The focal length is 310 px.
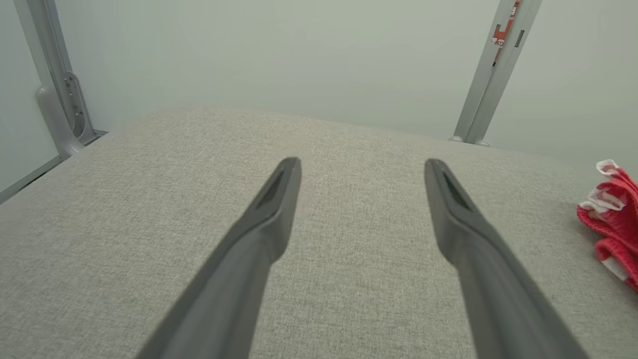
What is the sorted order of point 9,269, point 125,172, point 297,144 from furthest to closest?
1. point 297,144
2. point 125,172
3. point 9,269

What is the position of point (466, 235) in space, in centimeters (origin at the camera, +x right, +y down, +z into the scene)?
(3.7, 1.4, 7.5)

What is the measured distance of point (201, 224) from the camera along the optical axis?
257 mm

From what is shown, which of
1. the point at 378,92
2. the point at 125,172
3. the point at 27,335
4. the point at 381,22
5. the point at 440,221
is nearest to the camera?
the point at 440,221

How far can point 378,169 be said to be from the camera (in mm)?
332

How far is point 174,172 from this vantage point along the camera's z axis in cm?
31.0

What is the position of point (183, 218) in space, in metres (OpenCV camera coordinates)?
(-0.108, 0.031, 0.261)

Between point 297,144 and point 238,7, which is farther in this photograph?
point 238,7

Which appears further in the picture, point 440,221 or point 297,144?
point 297,144

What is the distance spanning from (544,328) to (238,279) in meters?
0.060

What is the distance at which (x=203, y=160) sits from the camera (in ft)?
1.079

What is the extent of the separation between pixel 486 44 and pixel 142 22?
2.451 ft

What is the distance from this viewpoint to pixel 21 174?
68.9 centimetres

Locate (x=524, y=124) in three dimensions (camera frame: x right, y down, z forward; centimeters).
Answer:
(47.4, -12.7, 66.4)

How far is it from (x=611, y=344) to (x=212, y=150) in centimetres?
37.6

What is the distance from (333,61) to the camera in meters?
0.661

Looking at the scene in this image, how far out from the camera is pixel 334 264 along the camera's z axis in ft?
0.759

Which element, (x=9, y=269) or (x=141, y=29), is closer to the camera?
(x=9, y=269)

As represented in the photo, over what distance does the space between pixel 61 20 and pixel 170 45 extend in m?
0.268

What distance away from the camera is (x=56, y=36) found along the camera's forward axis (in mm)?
728

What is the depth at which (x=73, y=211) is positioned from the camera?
26.6 centimetres

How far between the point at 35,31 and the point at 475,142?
992mm

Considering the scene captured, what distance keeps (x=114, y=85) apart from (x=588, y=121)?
113.9cm
